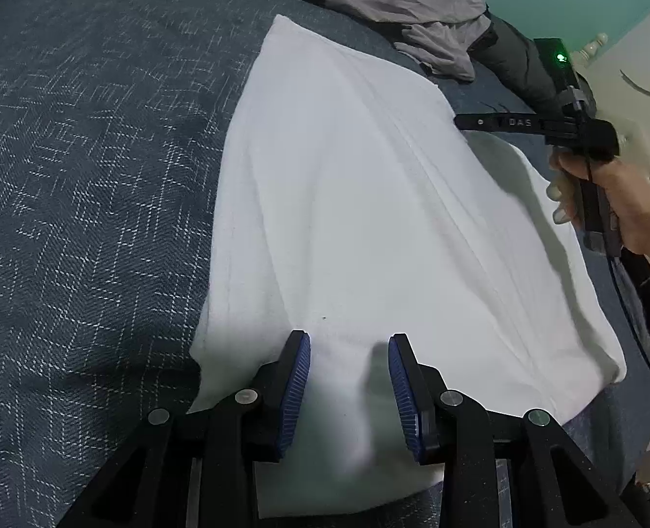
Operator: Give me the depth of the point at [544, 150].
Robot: It's 55.0 cm away.
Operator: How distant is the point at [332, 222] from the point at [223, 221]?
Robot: Around 5.2 cm.
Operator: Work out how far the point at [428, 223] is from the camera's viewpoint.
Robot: Roughly 17.0 cm.
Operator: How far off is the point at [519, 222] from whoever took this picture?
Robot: Its depth is about 24.8 cm.
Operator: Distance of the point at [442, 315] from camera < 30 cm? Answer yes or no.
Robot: Yes
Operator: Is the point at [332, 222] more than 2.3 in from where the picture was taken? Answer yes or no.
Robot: Yes
